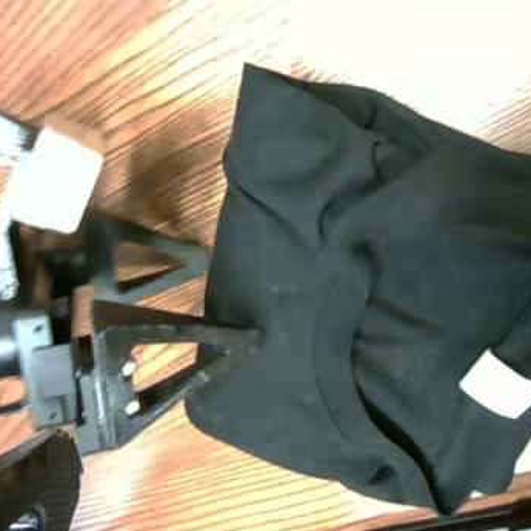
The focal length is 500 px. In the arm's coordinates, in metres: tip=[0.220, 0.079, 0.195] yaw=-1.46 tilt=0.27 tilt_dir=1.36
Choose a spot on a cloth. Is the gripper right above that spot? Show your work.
Cloth: pixel (413, 239)
Going straight down, the gripper lands at: (401, 231)
Error right in the image: about 0.007 m
Error up in the image: about -0.005 m
Image right, in the arm's axes = (cos(yaw), sin(yaw)) = (cos(-1.46), sin(-1.46)) = (0.111, -0.994)
Image up, in the arm's axes = (-sin(yaw), cos(yaw)) = (0.994, 0.111)
Move = error right * image right + error up * image up = 0.007 * (0.111, -0.994) + (-0.005) * (0.994, 0.111) = (-0.004, -0.008) m
Target = tip + move = (0.220, 0.079) + (-0.004, -0.008) = (0.216, 0.071) m
Length of the move = sqrt((-0.004)^2 + (-0.008)^2) = 0.009 m
Lined up (within 0.02 m)? 0.009 < 0.02, so yes
